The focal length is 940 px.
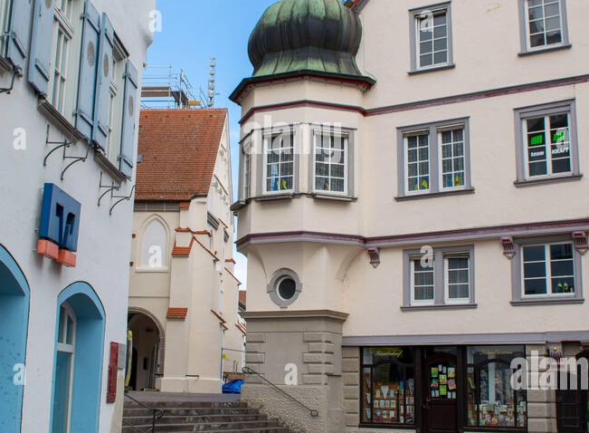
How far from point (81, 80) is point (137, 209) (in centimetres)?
3030

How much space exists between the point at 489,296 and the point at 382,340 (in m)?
3.14

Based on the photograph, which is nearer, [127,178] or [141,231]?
[127,178]

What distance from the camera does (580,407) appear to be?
22.0 m

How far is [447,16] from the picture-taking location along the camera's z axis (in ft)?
83.2

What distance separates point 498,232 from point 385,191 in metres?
3.44

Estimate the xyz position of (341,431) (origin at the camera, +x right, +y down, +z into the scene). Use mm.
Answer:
(1229, 5612, 24928)

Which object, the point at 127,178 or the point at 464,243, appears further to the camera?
the point at 464,243

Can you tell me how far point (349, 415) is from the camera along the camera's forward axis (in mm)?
25039

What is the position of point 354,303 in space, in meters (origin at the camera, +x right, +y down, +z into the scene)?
(1.60, 2.33, 25.40)

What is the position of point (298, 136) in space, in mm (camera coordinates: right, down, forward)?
(97, -2161, 25407)

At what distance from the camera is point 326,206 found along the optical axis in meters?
25.0

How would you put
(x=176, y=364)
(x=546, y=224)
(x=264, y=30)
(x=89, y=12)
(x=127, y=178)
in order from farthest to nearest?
1. (x=176, y=364)
2. (x=264, y=30)
3. (x=546, y=224)
4. (x=127, y=178)
5. (x=89, y=12)

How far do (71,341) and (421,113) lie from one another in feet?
50.8

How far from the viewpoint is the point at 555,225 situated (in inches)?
891

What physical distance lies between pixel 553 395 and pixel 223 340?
2328cm

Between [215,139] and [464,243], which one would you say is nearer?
[464,243]

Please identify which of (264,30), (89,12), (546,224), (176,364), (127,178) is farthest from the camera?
(176,364)

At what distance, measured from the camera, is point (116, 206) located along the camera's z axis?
1254 cm

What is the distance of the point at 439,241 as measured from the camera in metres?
24.2

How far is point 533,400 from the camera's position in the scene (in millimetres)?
22453

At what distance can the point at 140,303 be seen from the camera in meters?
39.0

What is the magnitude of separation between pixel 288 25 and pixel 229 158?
2191 cm
